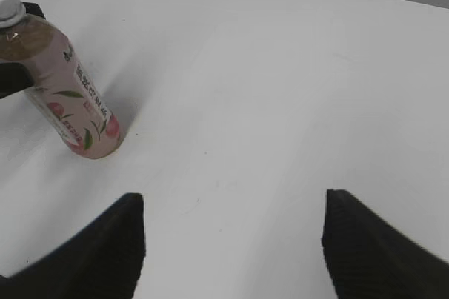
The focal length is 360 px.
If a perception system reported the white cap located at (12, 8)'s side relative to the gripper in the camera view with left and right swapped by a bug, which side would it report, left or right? Right
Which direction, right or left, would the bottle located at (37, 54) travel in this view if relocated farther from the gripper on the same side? Left
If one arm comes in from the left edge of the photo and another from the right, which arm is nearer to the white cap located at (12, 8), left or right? Left
